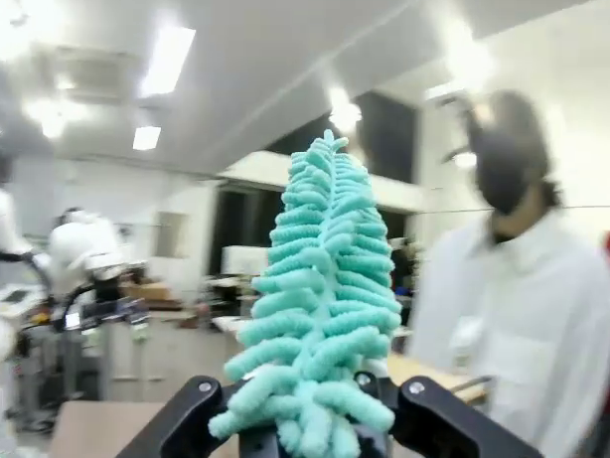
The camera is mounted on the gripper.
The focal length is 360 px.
Input: Compute the depth of the point at x=227, y=33 in camera coordinates. Round it.
Output: 2.2 meters
Input: Compute the depth of the point at x=102, y=335 in camera coordinates. Round it.
Output: 2.0 meters
Input: Compute the depth of the point at x=501, y=231 in camera coordinates. Round it.
Output: 0.6 meters
Input: Compute the depth of the point at x=144, y=159 in camera coordinates. Round it.
Output: 5.1 meters
Input: Compute the depth of the point at x=340, y=74 in camera coordinates. Round it.
Output: 2.6 meters
